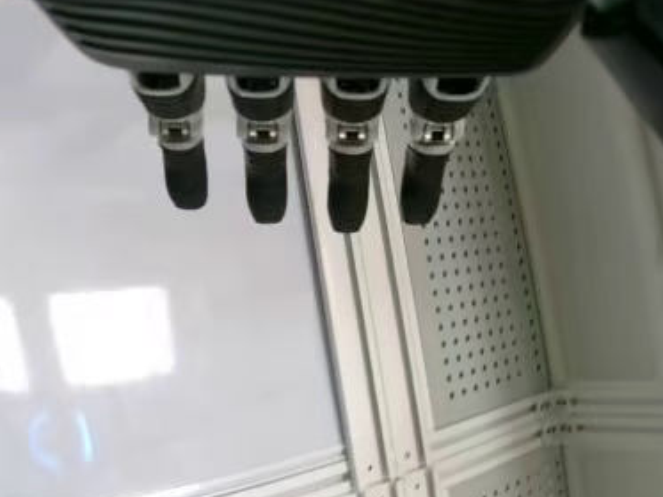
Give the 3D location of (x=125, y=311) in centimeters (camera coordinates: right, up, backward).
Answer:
(-17.5, -5.5, -58.0)

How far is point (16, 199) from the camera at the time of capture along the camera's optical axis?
53.9 cm

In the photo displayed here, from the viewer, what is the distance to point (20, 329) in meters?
0.524

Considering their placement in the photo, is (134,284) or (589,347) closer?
(134,284)

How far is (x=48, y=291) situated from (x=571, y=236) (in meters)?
0.627

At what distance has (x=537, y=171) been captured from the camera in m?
0.889

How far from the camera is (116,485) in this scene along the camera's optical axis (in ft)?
1.791

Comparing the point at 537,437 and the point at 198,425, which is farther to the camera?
the point at 537,437

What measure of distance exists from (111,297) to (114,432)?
4.48 inches

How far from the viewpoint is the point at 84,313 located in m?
0.558

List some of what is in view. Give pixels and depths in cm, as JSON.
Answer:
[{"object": "pale glossy board", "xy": [66, 164], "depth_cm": 57.1}]

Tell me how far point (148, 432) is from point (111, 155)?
244 mm

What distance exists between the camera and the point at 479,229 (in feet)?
2.757

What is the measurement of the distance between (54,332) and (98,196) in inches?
4.91

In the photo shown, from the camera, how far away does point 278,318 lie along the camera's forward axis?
0.669m

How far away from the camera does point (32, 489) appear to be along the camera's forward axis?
0.505 meters

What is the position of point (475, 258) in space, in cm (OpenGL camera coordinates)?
(17.2, -1.2, -82.7)
